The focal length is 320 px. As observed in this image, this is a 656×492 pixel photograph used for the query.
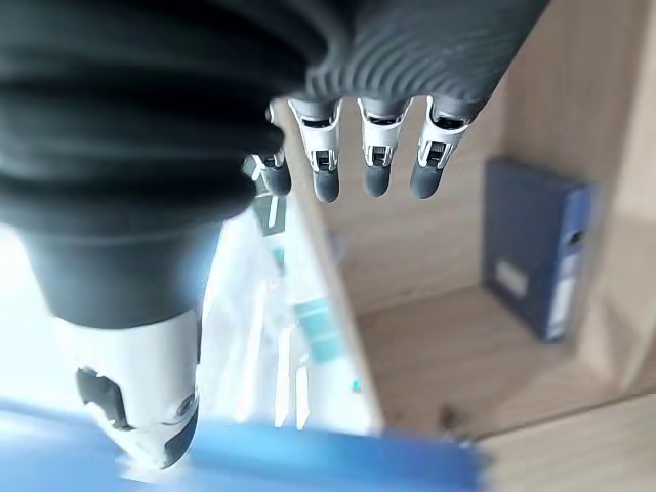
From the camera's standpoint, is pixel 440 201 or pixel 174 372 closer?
pixel 174 372

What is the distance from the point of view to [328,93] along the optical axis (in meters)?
0.085

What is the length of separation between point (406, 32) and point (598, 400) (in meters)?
0.640

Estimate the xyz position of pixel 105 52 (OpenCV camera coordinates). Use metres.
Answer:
(-0.024, -0.024, 0.037)

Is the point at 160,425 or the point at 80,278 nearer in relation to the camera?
the point at 80,278

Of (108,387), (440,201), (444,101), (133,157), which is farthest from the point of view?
(440,201)

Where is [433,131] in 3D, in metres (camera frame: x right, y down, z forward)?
(0.053, -0.057, 0.142)

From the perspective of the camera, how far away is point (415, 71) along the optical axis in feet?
0.253

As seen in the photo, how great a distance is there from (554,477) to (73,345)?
0.599 m

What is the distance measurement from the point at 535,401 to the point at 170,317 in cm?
61.5

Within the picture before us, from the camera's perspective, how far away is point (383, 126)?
0.498 ft

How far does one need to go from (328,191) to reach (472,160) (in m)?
0.540

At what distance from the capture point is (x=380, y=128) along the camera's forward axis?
0.154 metres

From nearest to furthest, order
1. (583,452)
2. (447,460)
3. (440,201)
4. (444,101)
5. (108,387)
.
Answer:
(108,387) < (444,101) < (447,460) < (583,452) < (440,201)

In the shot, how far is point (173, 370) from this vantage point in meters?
0.070

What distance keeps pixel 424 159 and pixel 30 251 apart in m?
0.158

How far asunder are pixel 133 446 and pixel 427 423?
20.96 inches

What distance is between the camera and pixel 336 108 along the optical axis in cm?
12.9

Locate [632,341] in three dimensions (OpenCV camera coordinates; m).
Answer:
(0.461, 0.115, 0.459)

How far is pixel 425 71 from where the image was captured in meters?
0.078

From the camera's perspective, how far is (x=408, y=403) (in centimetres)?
54.5

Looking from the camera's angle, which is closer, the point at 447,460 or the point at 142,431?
the point at 142,431

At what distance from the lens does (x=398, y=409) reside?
54.1 centimetres
